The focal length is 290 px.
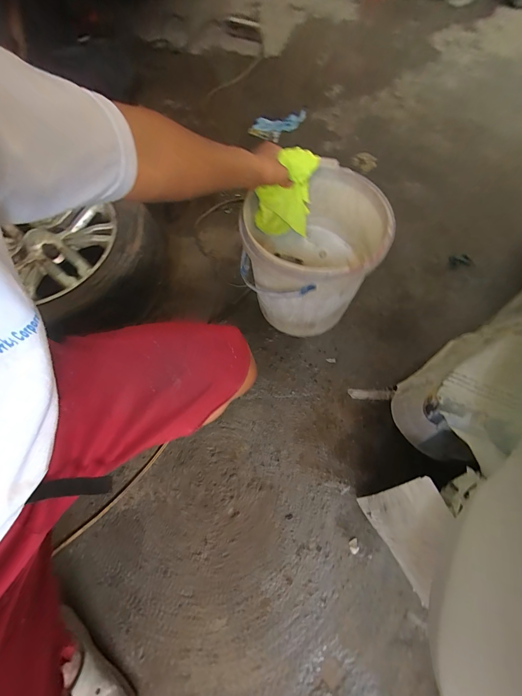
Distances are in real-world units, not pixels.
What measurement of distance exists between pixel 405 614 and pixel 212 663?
0.39 meters

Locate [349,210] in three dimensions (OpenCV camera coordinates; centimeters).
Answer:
(20.7, -31.9, 67.2)

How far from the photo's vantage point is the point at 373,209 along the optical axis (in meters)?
0.64

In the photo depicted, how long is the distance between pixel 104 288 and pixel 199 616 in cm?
72.7

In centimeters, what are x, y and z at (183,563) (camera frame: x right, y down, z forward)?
(-16.6, 46.2, 62.0)

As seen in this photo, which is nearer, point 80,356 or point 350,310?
point 80,356

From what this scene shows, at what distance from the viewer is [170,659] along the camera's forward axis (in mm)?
565

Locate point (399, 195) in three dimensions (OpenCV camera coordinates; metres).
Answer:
(0.511, -0.562, 1.064)

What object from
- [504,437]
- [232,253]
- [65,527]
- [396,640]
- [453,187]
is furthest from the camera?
[453,187]

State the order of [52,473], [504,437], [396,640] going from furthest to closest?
[396,640] → [504,437] → [52,473]

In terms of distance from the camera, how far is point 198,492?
0.67 metres

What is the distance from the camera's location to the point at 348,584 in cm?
60.2

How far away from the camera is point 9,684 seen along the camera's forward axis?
0.27 metres

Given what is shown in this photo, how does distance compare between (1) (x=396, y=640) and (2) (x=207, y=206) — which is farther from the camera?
(2) (x=207, y=206)

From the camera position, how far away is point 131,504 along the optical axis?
2.201 feet

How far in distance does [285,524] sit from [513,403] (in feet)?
1.63

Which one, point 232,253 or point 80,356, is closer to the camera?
point 80,356

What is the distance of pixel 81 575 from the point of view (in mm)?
618

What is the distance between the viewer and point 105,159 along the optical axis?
27.6 cm

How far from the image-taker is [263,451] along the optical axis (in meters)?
0.70

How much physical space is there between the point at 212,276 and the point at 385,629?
0.93 meters

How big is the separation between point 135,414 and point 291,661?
58.3cm

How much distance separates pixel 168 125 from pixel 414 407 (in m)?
0.61
